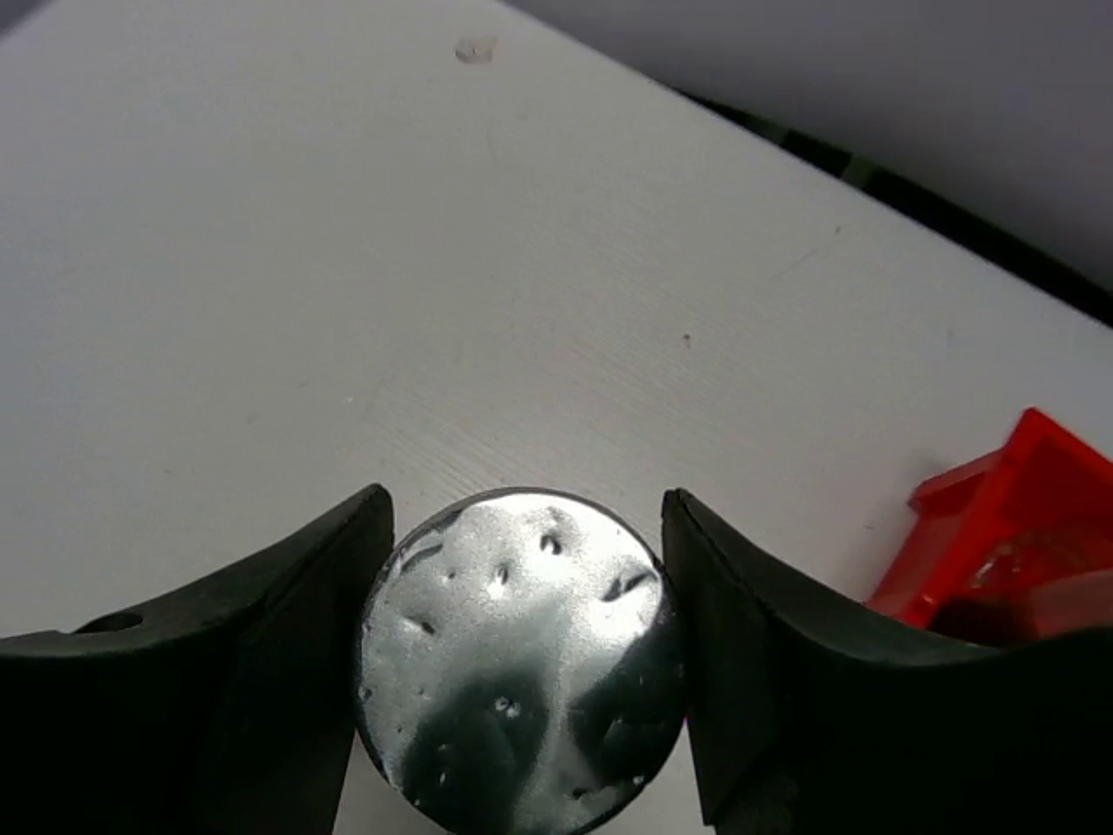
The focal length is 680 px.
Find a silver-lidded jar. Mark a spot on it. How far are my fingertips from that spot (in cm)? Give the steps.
Where the fingertips would meet: pixel (528, 504), depth ~ 14.9 cm
Silver-lidded jar: pixel (519, 653), depth ~ 10.4 cm
Ahead = object depth - fingertip depth = 10.4 - 14.9 = -4.5 cm
Right of the fingertips ~ 0.1 cm
Down from the fingertips ~ 1.8 cm
Straight-line distance = sqrt(ahead**2 + right**2 + down**2) = sqrt((-4.5)**2 + 0.1**2 + 1.8**2) = 4.8 cm
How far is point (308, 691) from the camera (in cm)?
10.0
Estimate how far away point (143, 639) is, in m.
0.067
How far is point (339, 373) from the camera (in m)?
0.395
